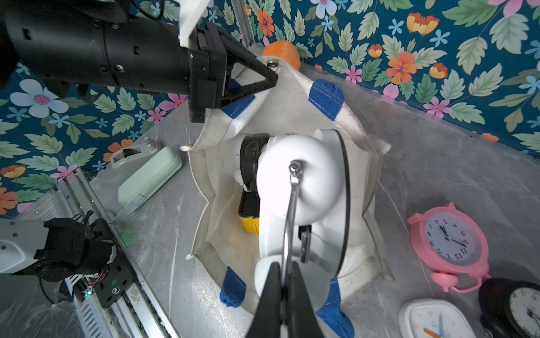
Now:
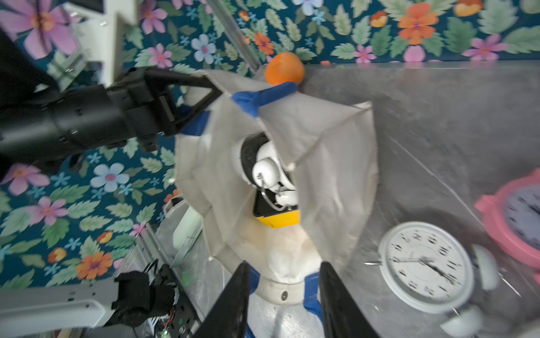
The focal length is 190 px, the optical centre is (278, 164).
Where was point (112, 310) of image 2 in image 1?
[34, 259]
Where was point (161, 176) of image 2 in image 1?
[112, 119]
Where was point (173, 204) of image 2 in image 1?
[124, 155]
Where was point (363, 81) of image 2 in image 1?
[347, 98]
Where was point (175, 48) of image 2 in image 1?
out of view
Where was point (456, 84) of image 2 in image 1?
[414, 127]
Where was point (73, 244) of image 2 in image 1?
out of view
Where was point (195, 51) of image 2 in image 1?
out of view
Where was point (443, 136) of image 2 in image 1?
[397, 163]
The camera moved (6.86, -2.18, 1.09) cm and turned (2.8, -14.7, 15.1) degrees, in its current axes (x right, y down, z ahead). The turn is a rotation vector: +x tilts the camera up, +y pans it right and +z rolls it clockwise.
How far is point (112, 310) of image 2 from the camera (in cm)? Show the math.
Same point in image 1: (34, 259)
Lens distortion: small, but non-square pixels can throw off triangulation
Depth by eye ≈ 35.6 cm
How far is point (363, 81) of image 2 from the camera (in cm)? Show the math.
Same point in image 1: (347, 98)
Lens distortion: small, but non-square pixels can throw off triangulation
Depth by eye ≈ 49.9 cm
